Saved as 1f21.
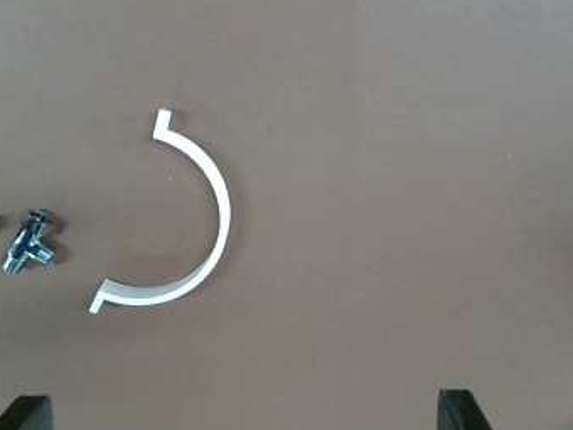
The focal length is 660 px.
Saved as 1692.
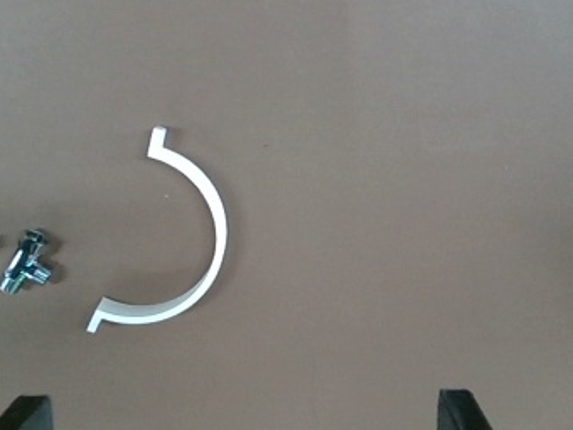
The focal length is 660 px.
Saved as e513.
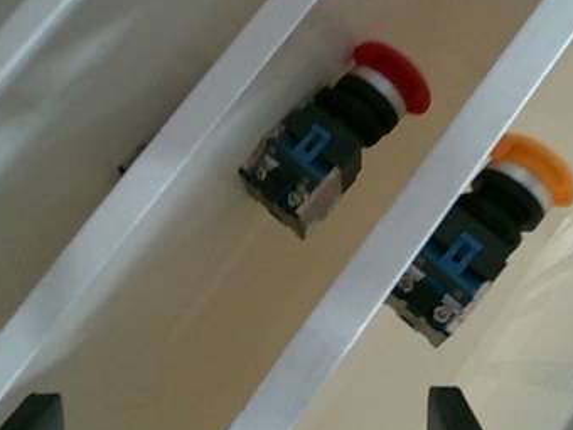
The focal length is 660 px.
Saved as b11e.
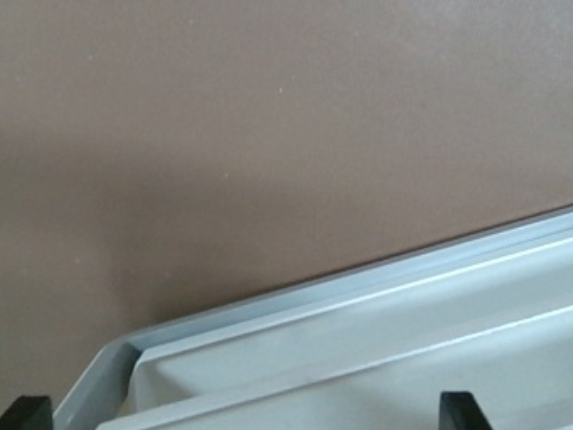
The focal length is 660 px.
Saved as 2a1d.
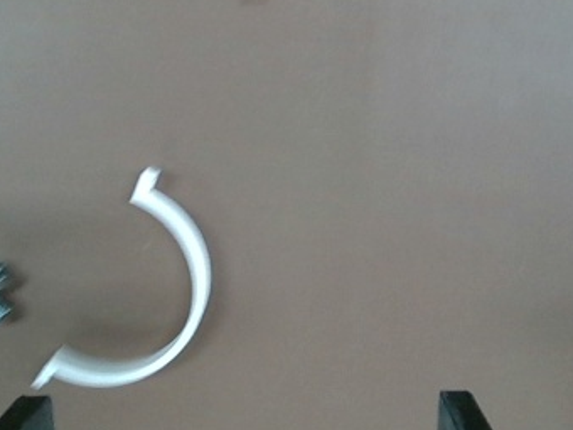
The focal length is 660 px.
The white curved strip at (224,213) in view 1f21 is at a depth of 58 cm.
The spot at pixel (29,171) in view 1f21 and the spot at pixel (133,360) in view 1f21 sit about 20 cm from each other.
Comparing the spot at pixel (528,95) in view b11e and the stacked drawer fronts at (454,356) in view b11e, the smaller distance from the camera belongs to the stacked drawer fronts at (454,356) in view b11e.
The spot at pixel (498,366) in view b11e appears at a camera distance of 23 cm.
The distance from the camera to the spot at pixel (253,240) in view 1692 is 60 cm.
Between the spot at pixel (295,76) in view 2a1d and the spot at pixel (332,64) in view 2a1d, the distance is 3 cm.
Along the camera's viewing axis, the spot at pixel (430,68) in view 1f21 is 57 cm out.
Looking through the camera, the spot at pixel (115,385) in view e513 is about 25 cm away.
